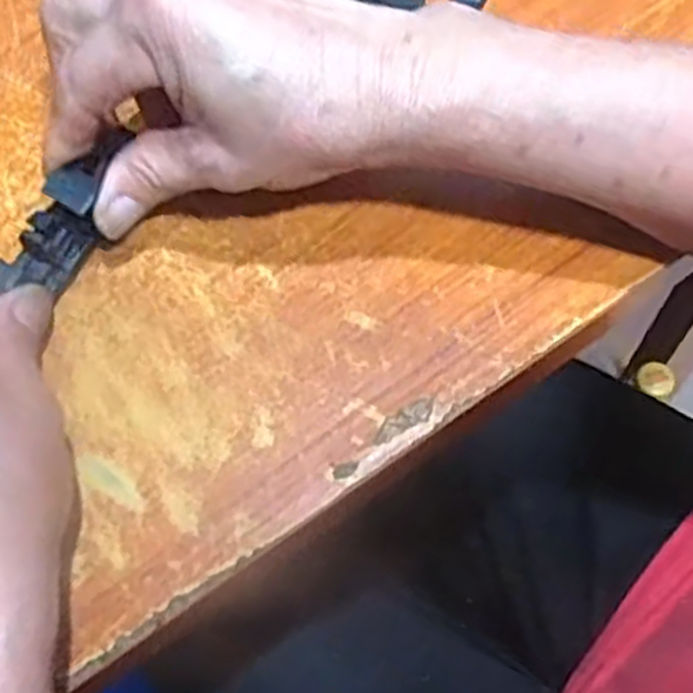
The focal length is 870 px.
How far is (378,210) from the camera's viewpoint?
1.119 ft

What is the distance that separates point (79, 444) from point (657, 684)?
23.4 cm

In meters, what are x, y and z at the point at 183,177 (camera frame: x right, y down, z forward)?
(-0.055, -0.057, 0.307)

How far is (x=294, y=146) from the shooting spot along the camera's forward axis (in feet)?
0.939

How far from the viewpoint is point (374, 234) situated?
13.30 inches

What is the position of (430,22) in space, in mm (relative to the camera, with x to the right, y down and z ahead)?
(26, -98, 283)

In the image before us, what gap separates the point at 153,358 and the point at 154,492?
5.1cm

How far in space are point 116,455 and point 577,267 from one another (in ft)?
0.592

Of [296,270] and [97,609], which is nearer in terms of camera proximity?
[97,609]

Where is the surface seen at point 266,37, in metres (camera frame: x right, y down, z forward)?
(-0.024, -0.091, 0.274)

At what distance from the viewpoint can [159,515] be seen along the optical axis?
0.959 feet

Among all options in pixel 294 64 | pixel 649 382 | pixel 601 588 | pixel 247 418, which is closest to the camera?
pixel 294 64

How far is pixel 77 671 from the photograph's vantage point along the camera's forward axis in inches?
10.65

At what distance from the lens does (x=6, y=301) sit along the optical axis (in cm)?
30.8

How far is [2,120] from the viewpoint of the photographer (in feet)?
1.224

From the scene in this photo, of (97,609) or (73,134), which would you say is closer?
(97,609)

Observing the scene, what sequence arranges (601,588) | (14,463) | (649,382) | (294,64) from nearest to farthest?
(14,463), (294,64), (601,588), (649,382)

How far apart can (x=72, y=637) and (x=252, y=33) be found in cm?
19.6

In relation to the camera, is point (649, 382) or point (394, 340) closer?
point (394, 340)

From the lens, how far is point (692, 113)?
0.271 metres

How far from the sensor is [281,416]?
0.307 metres

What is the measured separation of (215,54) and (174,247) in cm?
8.9

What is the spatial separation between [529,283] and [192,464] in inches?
5.46
